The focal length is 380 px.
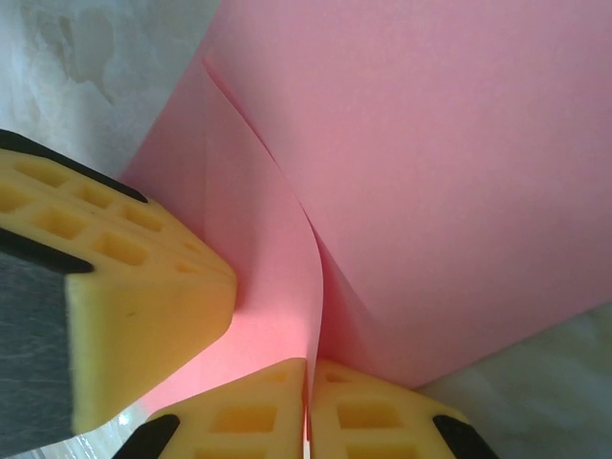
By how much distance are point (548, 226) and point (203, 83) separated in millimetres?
83

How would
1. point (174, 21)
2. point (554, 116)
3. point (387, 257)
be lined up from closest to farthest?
1. point (554, 116)
2. point (387, 257)
3. point (174, 21)

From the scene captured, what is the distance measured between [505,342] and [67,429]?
0.08 meters

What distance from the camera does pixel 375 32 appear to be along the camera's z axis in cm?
6.7

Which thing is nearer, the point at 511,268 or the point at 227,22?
the point at 511,268

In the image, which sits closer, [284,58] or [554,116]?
[554,116]

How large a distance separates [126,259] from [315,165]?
0.05 meters

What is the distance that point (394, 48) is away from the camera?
65 mm

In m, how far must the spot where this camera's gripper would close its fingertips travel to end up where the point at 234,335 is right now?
0.03

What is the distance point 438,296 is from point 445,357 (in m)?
0.01

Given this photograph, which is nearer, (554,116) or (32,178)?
(554,116)

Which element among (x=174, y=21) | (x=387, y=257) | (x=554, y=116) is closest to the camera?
(x=554, y=116)

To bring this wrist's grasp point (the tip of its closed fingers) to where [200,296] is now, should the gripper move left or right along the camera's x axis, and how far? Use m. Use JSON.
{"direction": "left", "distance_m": 0.025}

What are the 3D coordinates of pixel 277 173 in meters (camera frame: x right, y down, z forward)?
(-0.007, -0.014, 0.086)

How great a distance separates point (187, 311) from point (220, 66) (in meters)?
0.06

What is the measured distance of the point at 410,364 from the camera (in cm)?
7.5

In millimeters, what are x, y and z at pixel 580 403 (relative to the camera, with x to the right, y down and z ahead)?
(43, 27, 58)

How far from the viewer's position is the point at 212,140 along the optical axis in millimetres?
97

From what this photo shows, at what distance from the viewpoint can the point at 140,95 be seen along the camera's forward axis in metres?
0.11

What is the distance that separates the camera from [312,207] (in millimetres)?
82

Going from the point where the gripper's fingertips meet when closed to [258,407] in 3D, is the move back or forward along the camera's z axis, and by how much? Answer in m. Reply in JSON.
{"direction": "back", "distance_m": 0.024}

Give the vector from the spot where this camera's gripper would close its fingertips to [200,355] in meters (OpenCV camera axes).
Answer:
(-0.035, 0.004, 0.027)

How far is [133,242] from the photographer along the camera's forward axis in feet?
0.27

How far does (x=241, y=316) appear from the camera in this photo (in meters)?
0.10

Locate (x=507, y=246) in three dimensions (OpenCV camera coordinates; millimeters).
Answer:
(32, 2, 60)

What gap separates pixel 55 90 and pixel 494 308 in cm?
17.1

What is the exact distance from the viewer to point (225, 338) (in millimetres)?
110
